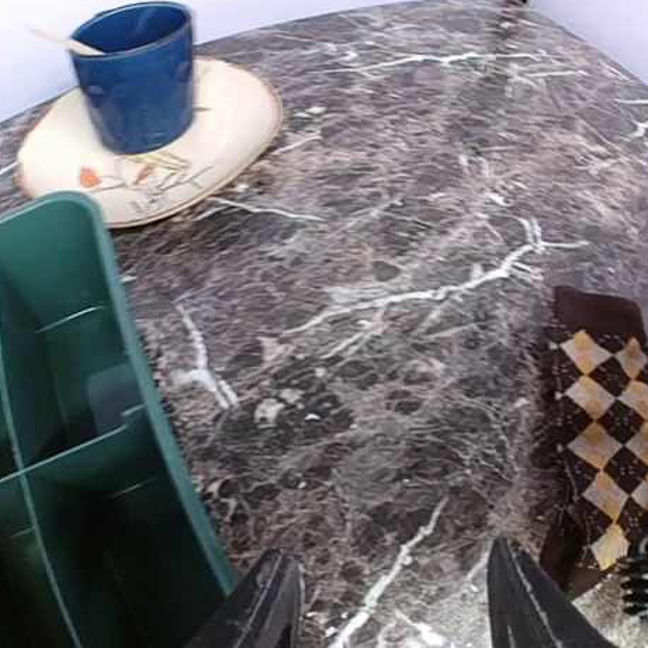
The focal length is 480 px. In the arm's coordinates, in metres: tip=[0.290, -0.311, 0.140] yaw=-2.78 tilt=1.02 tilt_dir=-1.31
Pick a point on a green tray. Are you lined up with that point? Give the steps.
Green tray: pixel (83, 546)
Spot straight below the gripper: (345, 584)
Offset right in the picture ~ -0.115 m
Offset up in the picture ~ 0.002 m
Picture right, in the arm's axes = (cos(yaw), sin(yaw)) = (cos(-2.78), sin(-2.78)) = (-0.935, -0.354)
Picture up, in the arm's axes = (-sin(yaw), cos(yaw)) = (0.354, -0.935)
Move = offset right * picture right + offset up * picture up = -0.115 * (-0.935, -0.354) + 0.002 * (0.354, -0.935) = (0.108, 0.039) m
New position = tip + move = (0.290, -0.311) + (0.108, 0.039) = (0.398, -0.272) m
Length of the move = sqrt(0.108**2 + 0.039**2) = 0.115 m
Lined up (within 0.02 m)? 0.115 >= 0.02, so no
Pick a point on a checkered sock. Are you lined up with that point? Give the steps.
Checkered sock: pixel (609, 426)
Spot straight below the gripper: (345, 584)
Offset right in the picture ~ 0.147 m
Offset up in the picture ~ 0.077 m
Picture right, in the arm's axes = (cos(yaw), sin(yaw)) = (cos(-2.78), sin(-2.78)) = (-0.935, -0.354)
Picture up, in the arm's axes = (-sin(yaw), cos(yaw)) = (0.354, -0.935)
Move = offset right * picture right + offset up * picture up = 0.147 * (-0.935, -0.354) + 0.077 * (0.354, -0.935) = (-0.110, -0.124) m
New position = tip + move = (0.290, -0.311) + (-0.110, -0.124) = (0.180, -0.435) m
Length of the move = sqrt((-0.110)**2 + (-0.124)**2) = 0.166 m
Lined up (within 0.02 m)? 0.166 >= 0.02, so no
